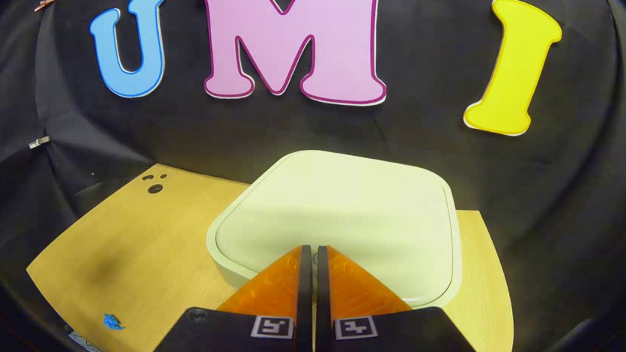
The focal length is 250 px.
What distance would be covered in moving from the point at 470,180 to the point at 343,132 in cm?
31.6

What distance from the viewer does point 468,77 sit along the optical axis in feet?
0.977

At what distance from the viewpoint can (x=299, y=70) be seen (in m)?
0.363

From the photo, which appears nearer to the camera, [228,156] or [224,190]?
[228,156]

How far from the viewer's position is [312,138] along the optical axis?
0.471 meters

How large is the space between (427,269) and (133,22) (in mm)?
677

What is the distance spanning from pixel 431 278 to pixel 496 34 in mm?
395

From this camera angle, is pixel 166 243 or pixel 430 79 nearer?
pixel 430 79

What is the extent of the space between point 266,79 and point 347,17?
18.8 centimetres

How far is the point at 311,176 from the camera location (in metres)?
0.263

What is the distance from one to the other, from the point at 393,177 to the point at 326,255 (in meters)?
0.156

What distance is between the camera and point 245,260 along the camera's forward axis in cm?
15.6

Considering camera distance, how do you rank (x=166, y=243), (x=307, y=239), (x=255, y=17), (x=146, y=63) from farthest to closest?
(x=166, y=243), (x=146, y=63), (x=255, y=17), (x=307, y=239)

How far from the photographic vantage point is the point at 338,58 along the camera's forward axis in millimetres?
333

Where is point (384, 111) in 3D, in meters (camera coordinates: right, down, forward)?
(0.124, -0.123, 0.388)

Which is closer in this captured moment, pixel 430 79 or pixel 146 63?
pixel 430 79

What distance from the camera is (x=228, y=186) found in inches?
26.77

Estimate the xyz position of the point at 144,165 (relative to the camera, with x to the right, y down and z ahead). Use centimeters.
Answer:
(-63.2, -2.5, 74.3)

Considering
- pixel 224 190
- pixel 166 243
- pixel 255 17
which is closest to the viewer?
pixel 255 17

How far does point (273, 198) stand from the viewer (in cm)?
22.5

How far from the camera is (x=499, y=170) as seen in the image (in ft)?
1.351

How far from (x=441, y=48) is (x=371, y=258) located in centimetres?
34.5

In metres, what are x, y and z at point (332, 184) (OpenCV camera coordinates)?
(0.021, 0.010, 0.250)
